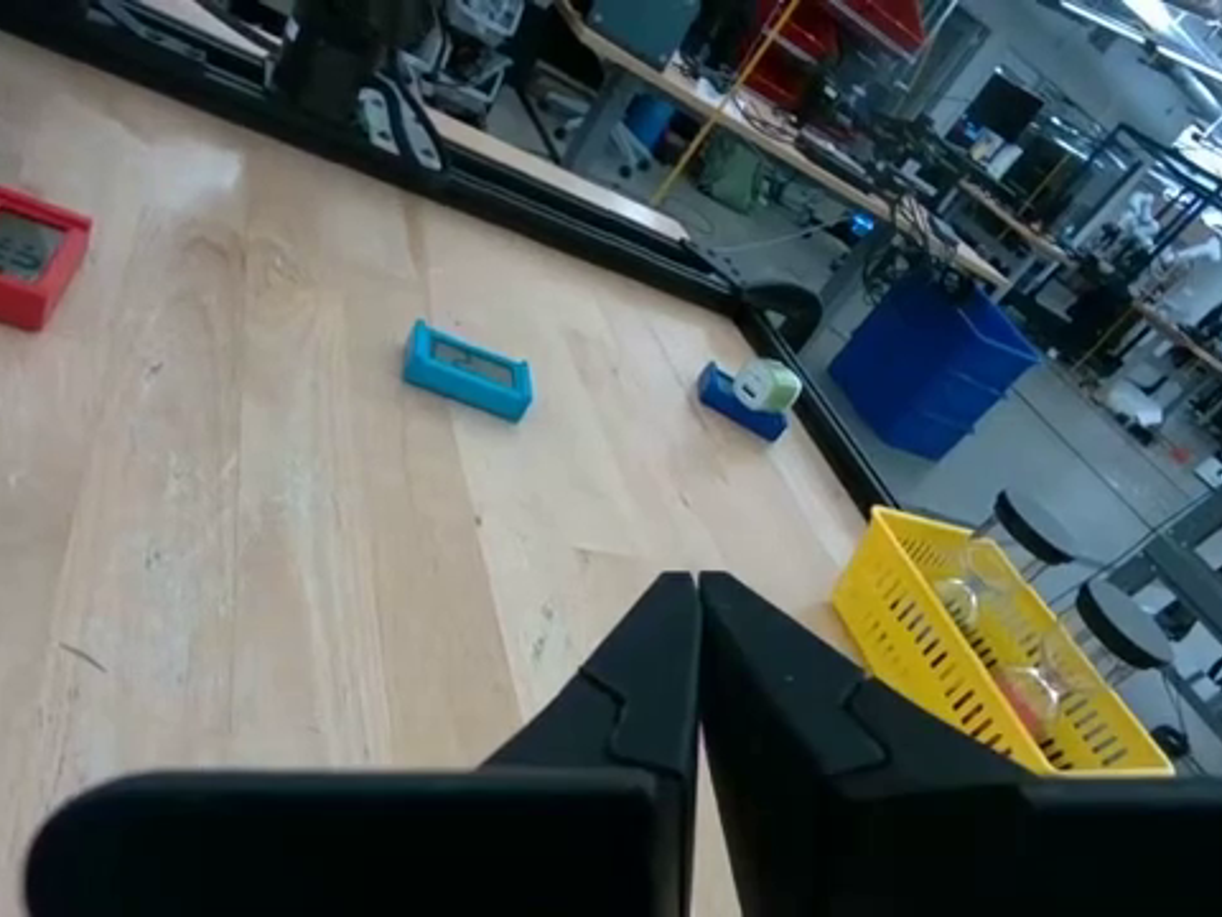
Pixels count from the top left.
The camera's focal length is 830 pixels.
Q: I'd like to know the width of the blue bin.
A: 2.1 feet.
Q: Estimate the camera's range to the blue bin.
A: 9.6 feet.
